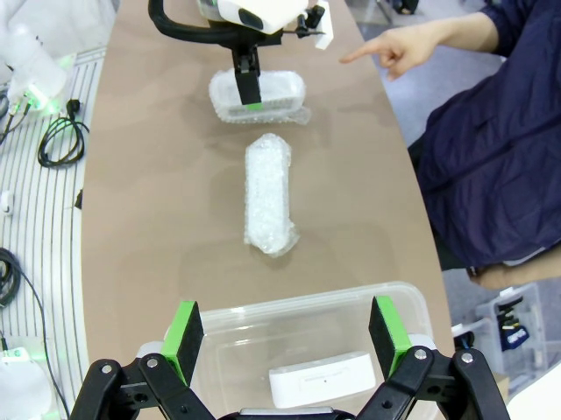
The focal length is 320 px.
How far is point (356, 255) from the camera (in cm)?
49.0
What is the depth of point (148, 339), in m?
0.44
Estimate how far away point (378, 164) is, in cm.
54.0
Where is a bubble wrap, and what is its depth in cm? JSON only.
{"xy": [269, 227], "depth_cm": 41.3}
